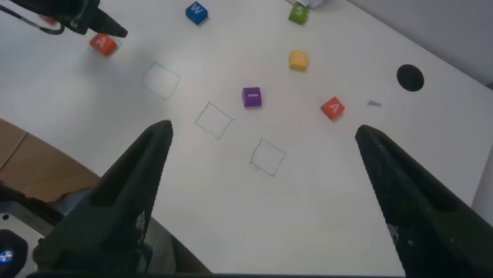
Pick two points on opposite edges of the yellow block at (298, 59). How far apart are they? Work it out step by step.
Real span ≈ 3.6 cm
Edges: (298, 50), (298, 69)
Apparent span = 69 - 50 = 19 px
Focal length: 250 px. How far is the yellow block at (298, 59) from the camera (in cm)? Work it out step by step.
Distance = focal length · real span / apparent span = 250 · 3.6 / 19 = 47.4 cm
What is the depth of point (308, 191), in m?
0.423
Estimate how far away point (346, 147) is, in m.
0.449
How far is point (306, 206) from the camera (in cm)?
41.7
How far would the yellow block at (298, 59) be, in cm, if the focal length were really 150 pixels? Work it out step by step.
Distance = focal length · real span / apparent span = 150 · 3.6 / 19 = 28.4 cm
